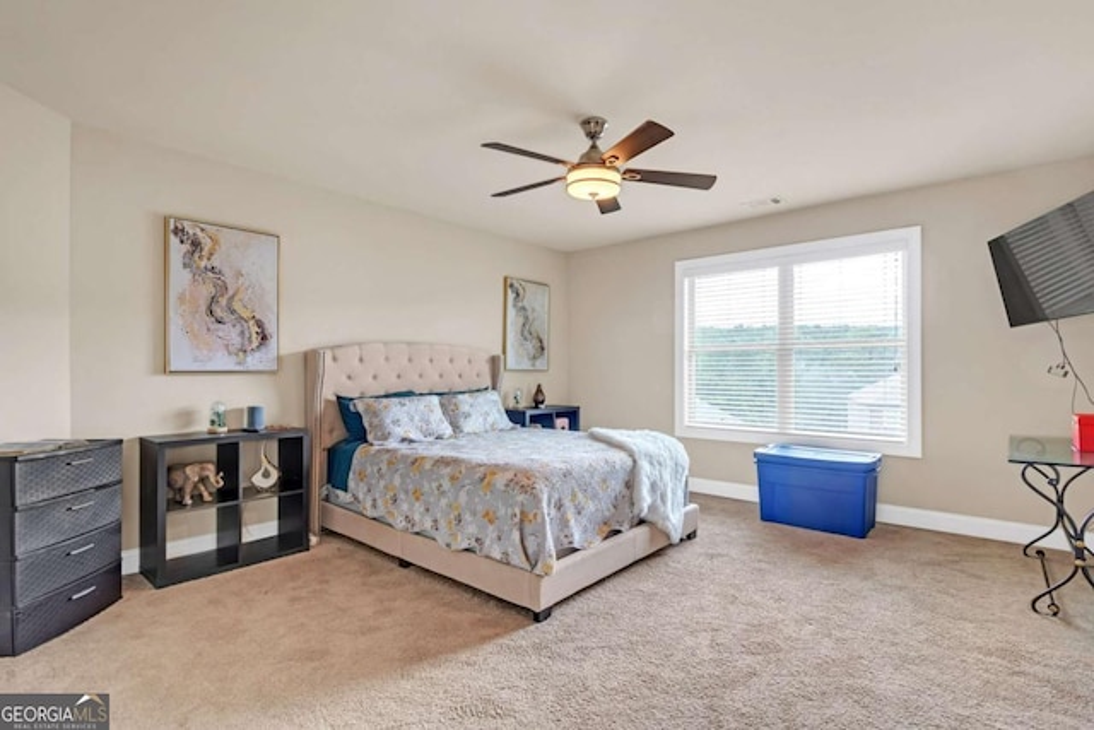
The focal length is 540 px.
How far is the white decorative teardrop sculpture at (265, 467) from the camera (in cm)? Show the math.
Opposite edges: (264, 444), (251, 485)
True size ≈ 29.8 cm
Apparent size = √((264 - 251)² + (485 - 444)²) = 43 px
Depth = focal length · true size / apparent size = 540 · 29.8 / 43 = 374.2 cm
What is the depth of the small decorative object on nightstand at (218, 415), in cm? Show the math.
Opposite edges: (217, 401), (217, 433)
True size ≈ 21.0 cm
Apparent size = 433 - 401 = 32 px
Depth = focal length · true size / apparent size = 540 · 21.0 / 32 = 354.4 cm
